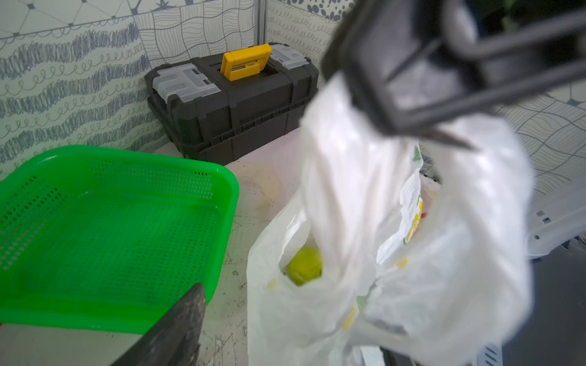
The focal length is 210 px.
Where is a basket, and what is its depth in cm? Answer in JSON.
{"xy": [117, 221], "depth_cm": 41.1}
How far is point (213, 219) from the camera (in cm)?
44.5
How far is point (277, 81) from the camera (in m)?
0.50
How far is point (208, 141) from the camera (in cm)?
43.4
